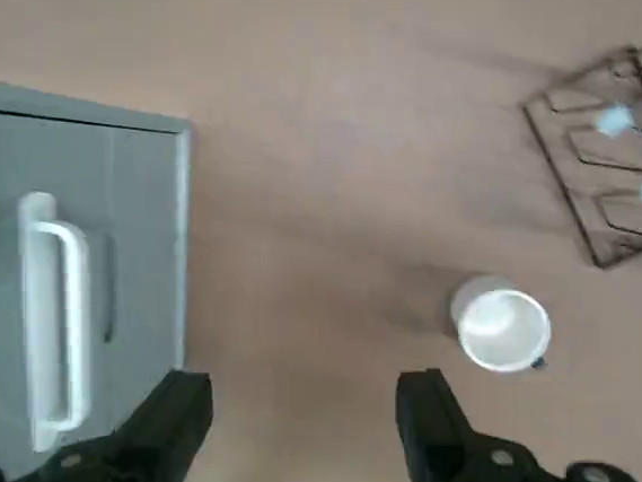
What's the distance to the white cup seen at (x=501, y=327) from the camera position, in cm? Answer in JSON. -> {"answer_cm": 53.7}
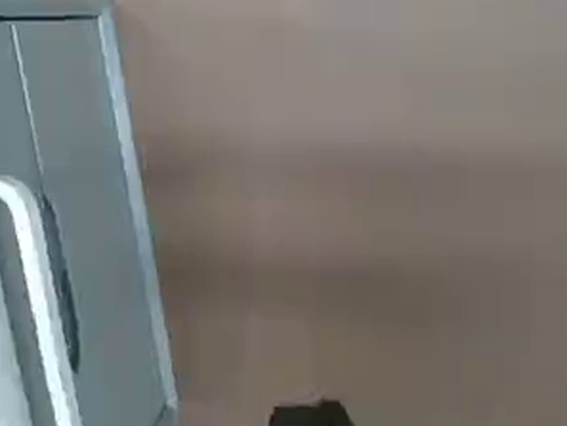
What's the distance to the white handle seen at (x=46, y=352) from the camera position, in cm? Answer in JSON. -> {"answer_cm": 33.0}
